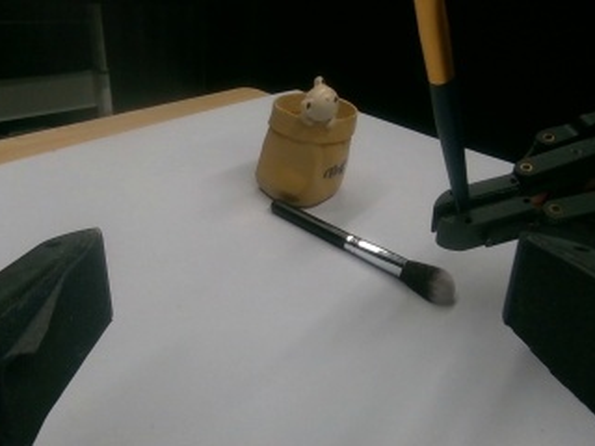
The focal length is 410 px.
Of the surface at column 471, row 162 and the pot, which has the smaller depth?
The pot.
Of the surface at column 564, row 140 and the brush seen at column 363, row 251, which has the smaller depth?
The surface at column 564, row 140.
